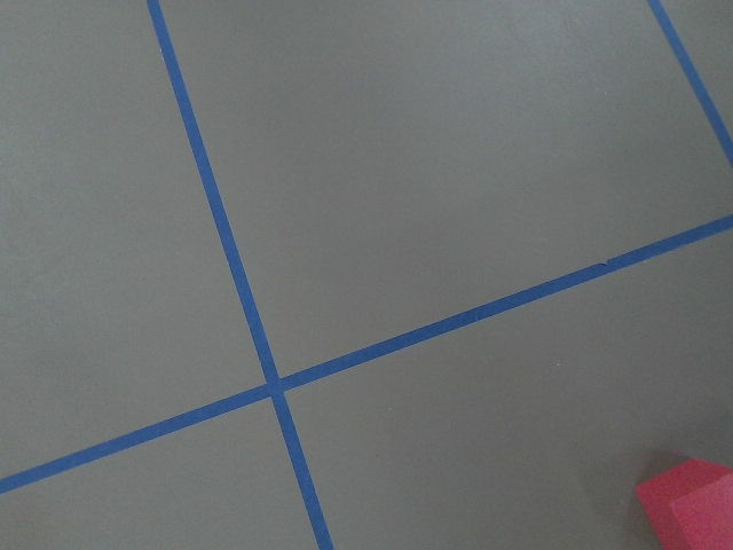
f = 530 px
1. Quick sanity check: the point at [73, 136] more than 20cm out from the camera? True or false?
True.
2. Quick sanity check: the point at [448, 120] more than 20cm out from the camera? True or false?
True.
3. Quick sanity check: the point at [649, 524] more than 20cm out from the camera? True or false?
True.
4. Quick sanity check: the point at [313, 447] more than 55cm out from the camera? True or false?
False.
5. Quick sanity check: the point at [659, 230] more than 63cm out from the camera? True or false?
False.
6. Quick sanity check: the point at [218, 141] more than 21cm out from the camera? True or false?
True.
